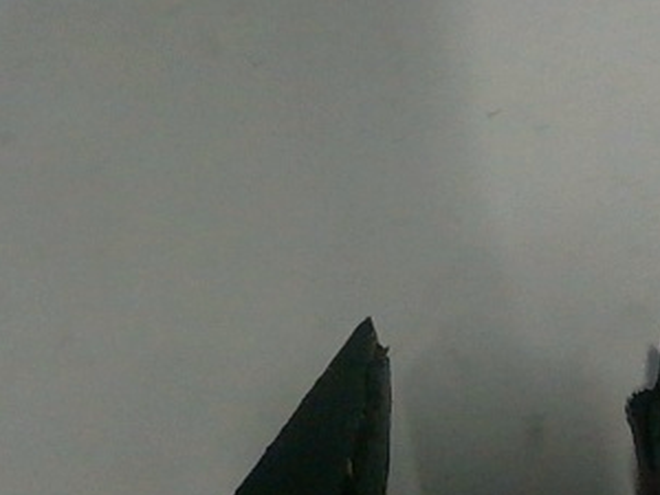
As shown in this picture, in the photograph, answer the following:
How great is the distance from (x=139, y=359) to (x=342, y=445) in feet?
0.145

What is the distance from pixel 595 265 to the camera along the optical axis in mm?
108

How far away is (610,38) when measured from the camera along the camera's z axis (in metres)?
0.116

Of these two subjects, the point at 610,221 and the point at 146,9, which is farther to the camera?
the point at 146,9

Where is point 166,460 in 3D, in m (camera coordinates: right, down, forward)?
(-0.019, 0.026, 0.113)

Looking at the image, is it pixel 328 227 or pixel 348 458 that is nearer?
pixel 348 458

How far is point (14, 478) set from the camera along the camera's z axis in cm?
11.6

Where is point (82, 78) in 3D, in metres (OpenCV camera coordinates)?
(-0.035, -0.025, 0.131)

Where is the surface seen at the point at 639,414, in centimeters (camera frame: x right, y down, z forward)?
(3.5, 1.9, 9.9)

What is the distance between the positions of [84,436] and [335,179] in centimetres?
4.4

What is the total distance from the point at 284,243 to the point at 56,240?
0.031m

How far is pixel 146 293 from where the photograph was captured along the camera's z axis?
0.119m

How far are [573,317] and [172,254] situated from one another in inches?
2.06

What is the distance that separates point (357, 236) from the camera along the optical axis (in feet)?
0.377

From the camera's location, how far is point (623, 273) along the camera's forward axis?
107mm

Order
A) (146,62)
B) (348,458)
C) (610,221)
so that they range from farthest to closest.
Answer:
1. (146,62)
2. (610,221)
3. (348,458)

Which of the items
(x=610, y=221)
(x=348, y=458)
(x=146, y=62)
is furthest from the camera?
(x=146, y=62)

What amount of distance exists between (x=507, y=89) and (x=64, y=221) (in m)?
0.063

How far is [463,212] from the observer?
0.113 meters

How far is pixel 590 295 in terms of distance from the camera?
0.350 ft

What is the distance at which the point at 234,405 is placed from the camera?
0.113 metres

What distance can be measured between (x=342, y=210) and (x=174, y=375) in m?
0.029

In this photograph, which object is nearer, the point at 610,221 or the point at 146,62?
the point at 610,221
